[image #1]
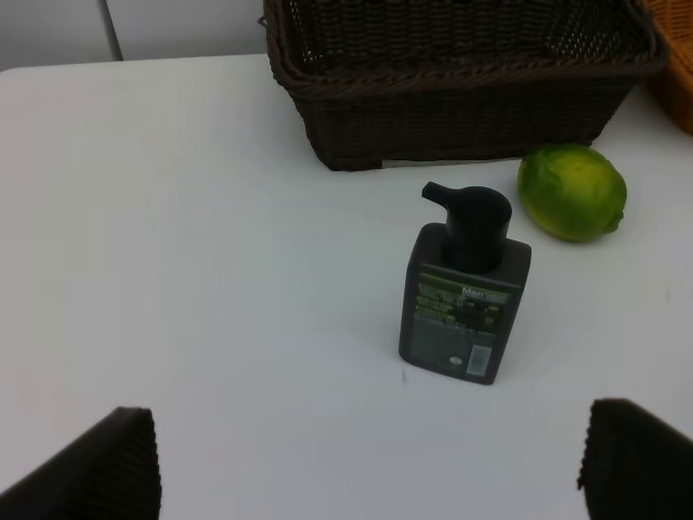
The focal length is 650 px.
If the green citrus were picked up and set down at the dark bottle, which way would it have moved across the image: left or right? left
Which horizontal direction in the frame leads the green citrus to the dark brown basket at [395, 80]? left
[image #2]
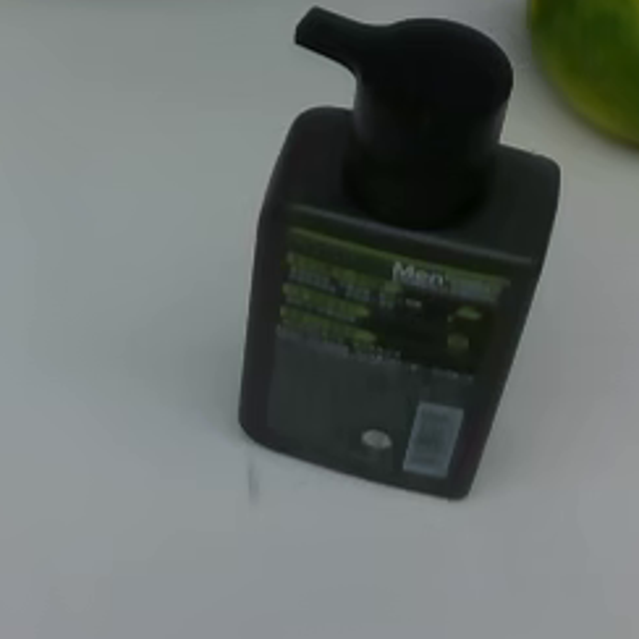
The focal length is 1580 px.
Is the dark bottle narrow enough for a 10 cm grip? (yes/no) Yes.
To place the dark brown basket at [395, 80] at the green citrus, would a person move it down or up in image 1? down
